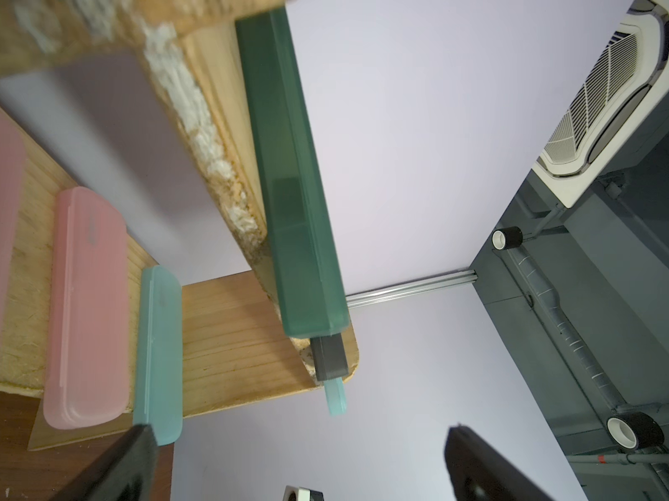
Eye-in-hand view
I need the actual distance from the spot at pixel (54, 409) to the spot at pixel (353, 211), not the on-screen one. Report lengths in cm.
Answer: about 53.6 cm
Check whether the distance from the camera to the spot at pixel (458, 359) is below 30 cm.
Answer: no
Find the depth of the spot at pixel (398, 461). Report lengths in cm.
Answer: about 66.5 cm
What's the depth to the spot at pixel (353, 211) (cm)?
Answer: about 62.2 cm
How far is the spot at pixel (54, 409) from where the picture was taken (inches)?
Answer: about 7.6 in
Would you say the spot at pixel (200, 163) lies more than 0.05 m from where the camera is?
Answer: yes
